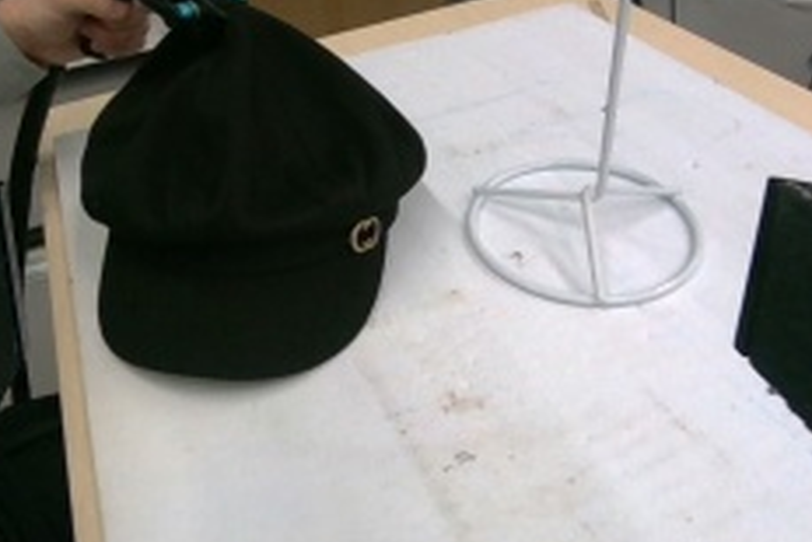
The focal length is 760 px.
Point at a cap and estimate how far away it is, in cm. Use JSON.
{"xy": [253, 215], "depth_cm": 39.7}
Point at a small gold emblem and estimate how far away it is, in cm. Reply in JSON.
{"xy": [365, 236], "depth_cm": 42.7}
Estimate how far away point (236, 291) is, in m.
0.419
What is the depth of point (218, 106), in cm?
43.6
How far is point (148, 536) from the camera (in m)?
0.334
